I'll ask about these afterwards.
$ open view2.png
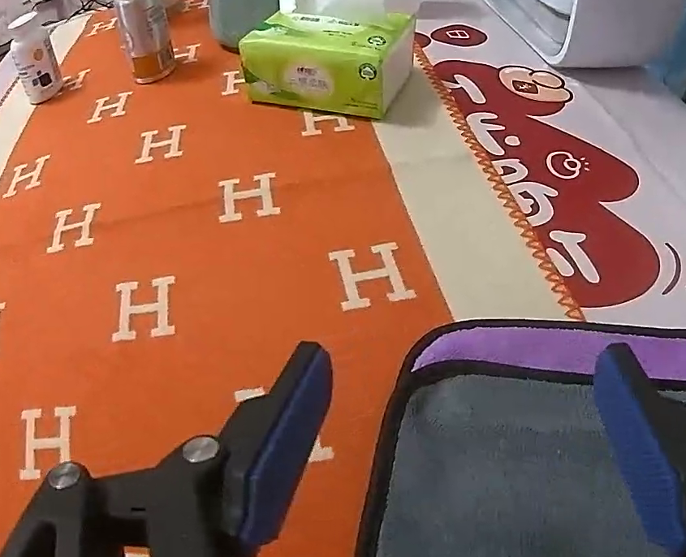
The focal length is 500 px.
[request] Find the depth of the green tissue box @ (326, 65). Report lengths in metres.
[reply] About 0.375 metres
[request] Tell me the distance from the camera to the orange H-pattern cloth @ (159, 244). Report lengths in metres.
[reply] About 0.335 metres
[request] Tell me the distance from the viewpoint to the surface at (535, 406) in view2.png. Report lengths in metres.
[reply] About 0.230 metres
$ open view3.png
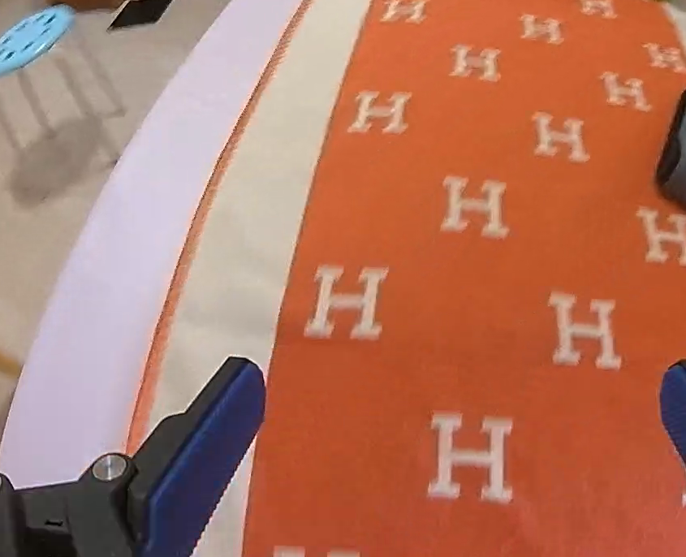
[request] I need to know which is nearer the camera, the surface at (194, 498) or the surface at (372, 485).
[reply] The surface at (194, 498)
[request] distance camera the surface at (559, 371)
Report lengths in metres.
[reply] About 0.271 metres
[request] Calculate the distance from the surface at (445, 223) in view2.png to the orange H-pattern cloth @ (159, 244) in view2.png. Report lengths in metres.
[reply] About 0.198 metres
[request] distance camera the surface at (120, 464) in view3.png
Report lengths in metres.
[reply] About 0.081 metres
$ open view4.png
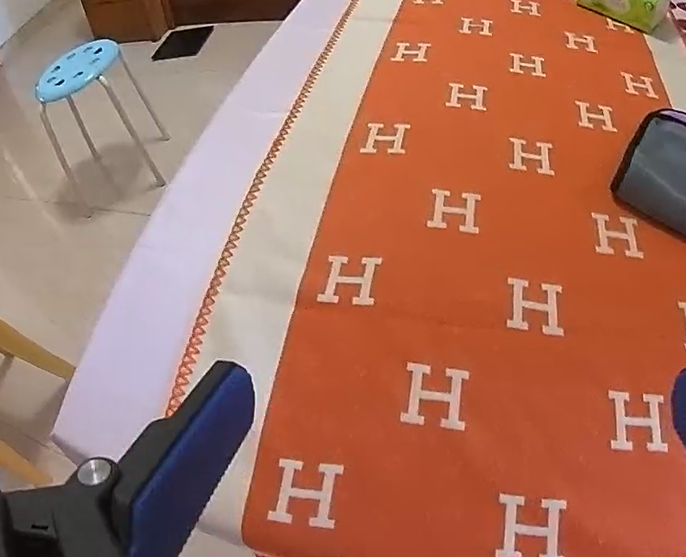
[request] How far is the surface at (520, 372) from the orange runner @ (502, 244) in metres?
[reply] About 0.117 metres
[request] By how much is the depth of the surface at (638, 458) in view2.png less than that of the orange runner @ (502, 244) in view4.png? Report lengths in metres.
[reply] 0.325 metres
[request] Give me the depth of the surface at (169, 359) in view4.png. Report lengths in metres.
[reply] About 0.388 metres
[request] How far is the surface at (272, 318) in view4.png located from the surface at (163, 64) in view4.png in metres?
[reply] About 2.128 metres
